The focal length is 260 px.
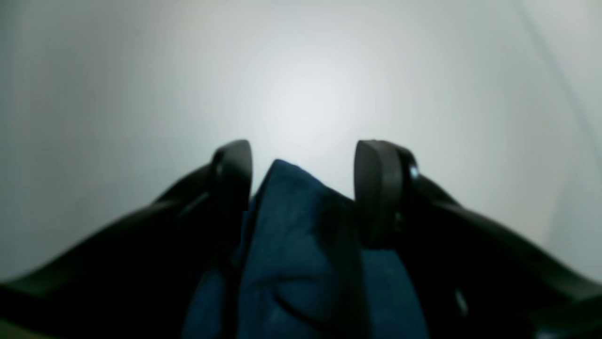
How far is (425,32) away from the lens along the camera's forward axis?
20.9cm

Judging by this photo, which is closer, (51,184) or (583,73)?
(51,184)

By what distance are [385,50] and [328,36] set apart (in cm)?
4.6

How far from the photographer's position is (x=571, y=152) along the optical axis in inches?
8.65

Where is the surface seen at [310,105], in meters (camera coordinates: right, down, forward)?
(0.003, -0.047, 0.181)

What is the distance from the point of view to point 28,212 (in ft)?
0.455

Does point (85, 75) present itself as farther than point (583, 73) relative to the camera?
No

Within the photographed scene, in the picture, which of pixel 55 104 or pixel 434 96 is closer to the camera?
pixel 55 104

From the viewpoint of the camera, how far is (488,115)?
8.22 inches

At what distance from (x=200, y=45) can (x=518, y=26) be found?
276 mm

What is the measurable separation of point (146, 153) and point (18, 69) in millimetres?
91

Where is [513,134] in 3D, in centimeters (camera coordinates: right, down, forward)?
(17.2, -3.1, 21.0)

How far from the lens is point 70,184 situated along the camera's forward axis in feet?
0.476

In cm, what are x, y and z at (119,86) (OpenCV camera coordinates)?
(-11.7, -5.4, 15.9)

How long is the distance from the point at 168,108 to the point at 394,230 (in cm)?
15.3

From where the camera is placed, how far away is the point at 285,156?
170mm

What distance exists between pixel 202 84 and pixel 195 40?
32 mm

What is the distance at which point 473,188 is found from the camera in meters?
0.194

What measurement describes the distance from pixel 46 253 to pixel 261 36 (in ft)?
0.605

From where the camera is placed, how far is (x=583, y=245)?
205 mm

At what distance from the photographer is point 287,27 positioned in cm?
18.7
